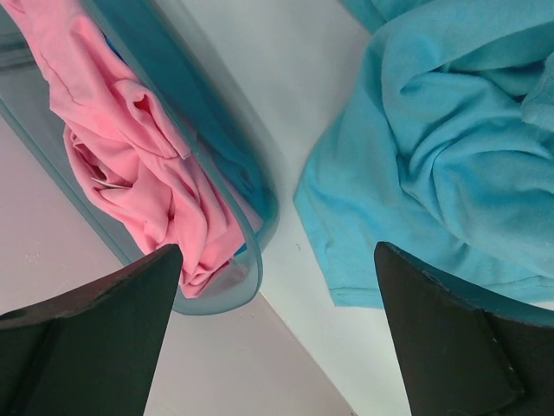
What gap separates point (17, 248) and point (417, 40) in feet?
1.340

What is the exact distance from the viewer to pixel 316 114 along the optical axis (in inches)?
9.37

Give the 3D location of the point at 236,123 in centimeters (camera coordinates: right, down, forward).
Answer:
(-3.6, -7.3, 28.1)

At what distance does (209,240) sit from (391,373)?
0.767 ft

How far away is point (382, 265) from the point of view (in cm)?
14.0

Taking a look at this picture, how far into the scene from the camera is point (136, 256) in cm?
40.0

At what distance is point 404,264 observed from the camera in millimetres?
116

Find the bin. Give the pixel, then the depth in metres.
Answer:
[252, 235], 0.227 metres

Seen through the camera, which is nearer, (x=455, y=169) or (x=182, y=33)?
(x=455, y=169)

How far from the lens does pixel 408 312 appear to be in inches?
4.42

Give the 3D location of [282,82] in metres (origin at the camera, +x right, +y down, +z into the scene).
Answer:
(0.002, -0.091, 0.240)

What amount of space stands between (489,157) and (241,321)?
1.241 ft

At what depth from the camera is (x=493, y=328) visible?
0.067 m

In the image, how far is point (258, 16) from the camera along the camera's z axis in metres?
0.224

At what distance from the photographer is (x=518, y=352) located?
0.061 meters

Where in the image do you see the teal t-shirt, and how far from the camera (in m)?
(433, 156), 0.187 m

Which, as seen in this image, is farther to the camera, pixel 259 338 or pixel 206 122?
pixel 259 338

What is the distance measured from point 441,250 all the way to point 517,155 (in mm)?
93

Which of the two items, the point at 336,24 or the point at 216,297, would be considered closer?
the point at 336,24
